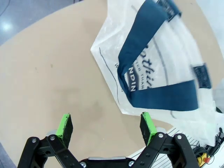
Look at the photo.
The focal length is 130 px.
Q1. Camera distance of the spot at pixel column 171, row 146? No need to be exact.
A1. It's roughly 10 centimetres from the lens.

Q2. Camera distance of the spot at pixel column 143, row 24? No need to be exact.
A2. It's roughly 17 centimetres from the lens.

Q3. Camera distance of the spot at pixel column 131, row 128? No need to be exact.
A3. It's roughly 41 centimetres from the lens.

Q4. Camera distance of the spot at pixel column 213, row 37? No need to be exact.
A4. It's roughly 52 centimetres from the lens.

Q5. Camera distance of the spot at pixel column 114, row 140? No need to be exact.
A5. It's roughly 40 centimetres from the lens.

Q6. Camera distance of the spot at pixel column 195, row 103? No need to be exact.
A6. It's roughly 14 centimetres from the lens.

